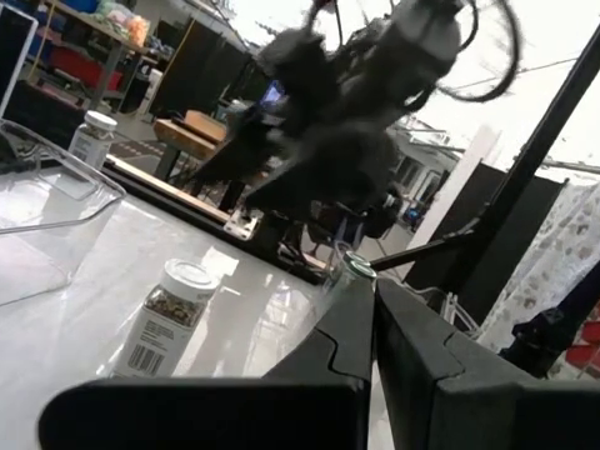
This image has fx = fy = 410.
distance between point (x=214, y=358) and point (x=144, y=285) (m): 0.136
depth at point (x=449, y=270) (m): 0.805
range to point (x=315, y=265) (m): 0.813
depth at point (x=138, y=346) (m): 0.335
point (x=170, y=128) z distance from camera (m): 1.827
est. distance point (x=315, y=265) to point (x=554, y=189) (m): 2.898
